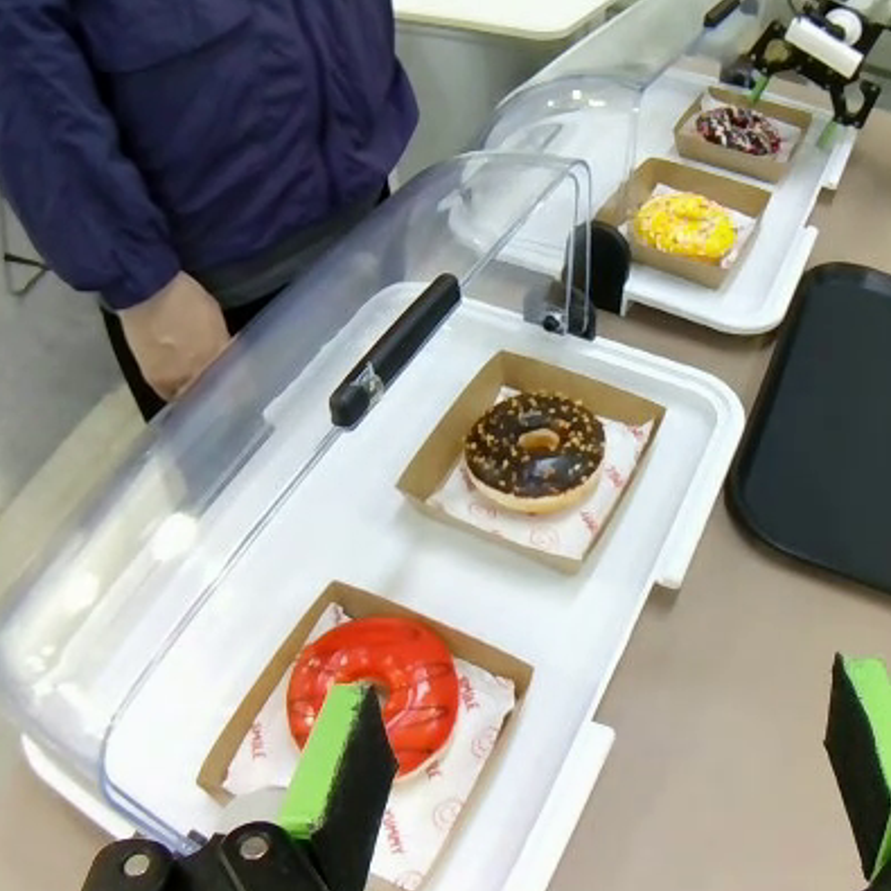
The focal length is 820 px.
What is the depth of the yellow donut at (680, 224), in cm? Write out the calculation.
Physical size ≈ 8.8 cm
Opposite edges: (638, 215), (735, 234)
Apparent size = √((735 − 638)² + (234 − 215)²) = 99 px
Distance from the camera = focal length × physical size / apparent size = 820 × 8.8 / 99 = 72.9 cm
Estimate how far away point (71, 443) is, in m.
1.617
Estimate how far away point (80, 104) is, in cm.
44.5
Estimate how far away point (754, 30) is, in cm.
90.4
